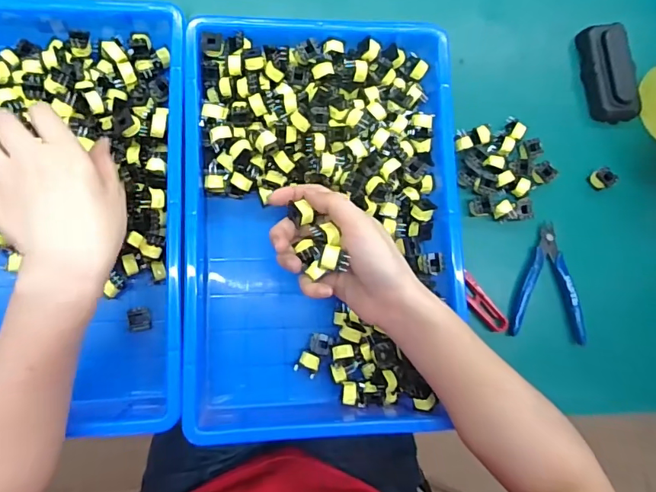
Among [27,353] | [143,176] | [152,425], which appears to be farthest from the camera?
[143,176]

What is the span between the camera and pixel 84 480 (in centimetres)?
100.6

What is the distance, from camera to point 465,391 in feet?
1.196

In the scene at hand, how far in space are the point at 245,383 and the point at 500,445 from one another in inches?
8.54

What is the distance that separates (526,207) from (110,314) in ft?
1.374

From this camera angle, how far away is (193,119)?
0.399m

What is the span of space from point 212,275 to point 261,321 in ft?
0.213

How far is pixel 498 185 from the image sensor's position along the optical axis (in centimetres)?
49.1

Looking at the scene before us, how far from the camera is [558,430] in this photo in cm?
37.3

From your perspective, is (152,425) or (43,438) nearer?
(43,438)

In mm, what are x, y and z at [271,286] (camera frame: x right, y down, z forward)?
(-55, 39, 457)

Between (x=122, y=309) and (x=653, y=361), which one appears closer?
(x=122, y=309)

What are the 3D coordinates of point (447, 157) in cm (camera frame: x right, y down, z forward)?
(10.8, -8.2, 43.5)

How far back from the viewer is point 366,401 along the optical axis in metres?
0.426

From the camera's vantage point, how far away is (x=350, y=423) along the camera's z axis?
422 millimetres

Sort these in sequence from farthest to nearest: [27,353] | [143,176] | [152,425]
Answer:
[143,176], [152,425], [27,353]

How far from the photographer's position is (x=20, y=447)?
0.303 metres

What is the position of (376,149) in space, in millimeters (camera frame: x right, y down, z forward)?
(44, -88, 430)

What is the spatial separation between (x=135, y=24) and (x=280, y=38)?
0.137 meters

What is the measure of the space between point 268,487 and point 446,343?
264mm

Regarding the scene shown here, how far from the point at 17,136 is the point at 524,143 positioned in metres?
0.460

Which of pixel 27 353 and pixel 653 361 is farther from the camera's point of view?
pixel 653 361

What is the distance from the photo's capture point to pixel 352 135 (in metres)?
0.424
